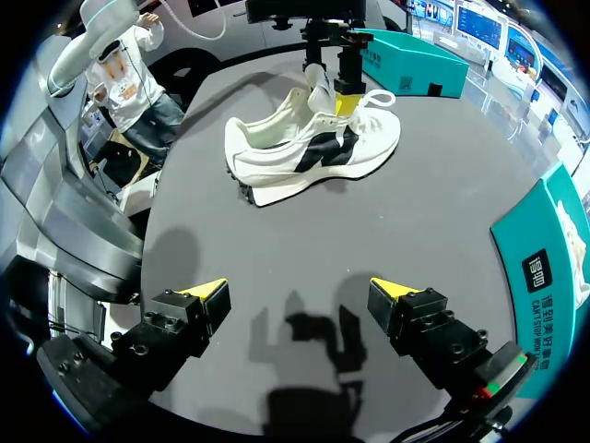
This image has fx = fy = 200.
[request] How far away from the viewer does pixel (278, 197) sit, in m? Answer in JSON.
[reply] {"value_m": 0.286}
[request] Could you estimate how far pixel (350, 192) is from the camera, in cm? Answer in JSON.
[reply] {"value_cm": 28.2}
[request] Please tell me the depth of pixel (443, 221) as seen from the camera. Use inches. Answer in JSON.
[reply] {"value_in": 9.2}
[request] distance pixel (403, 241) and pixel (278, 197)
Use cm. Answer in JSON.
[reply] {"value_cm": 18.7}
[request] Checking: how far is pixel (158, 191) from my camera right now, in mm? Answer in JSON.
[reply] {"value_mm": 357}
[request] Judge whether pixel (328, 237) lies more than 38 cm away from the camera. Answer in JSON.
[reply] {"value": false}
